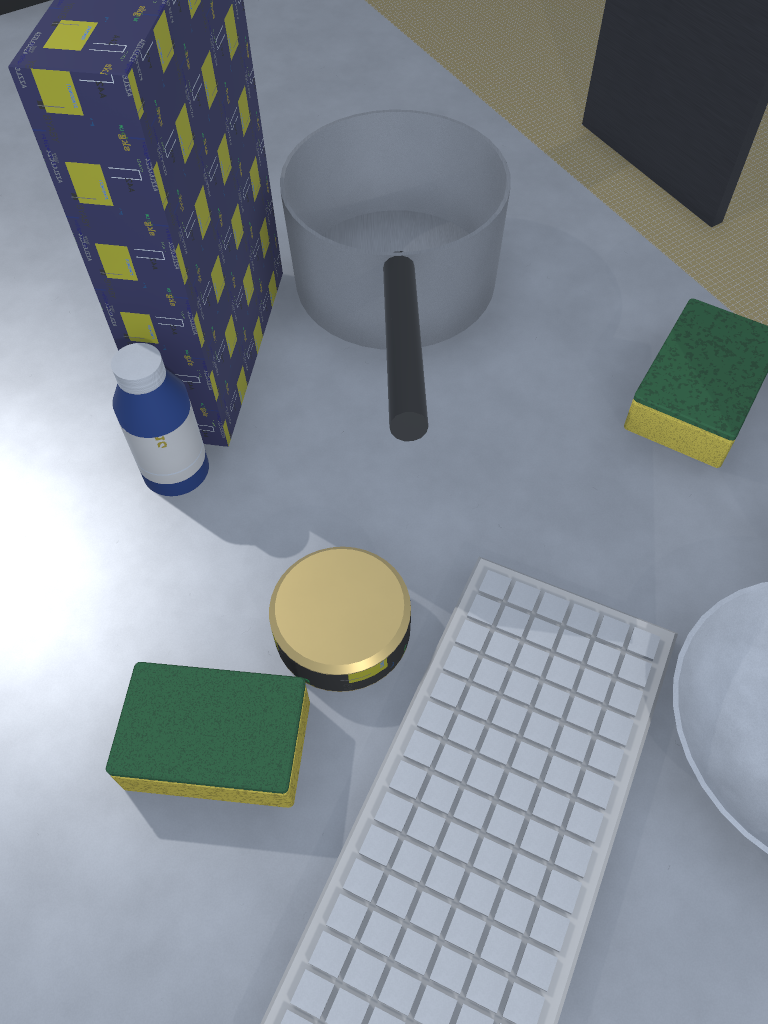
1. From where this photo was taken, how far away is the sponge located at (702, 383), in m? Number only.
0.600
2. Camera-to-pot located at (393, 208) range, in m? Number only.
0.756
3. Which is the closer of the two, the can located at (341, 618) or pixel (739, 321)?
can located at (341, 618)
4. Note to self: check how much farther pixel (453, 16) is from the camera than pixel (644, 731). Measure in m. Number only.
1.750
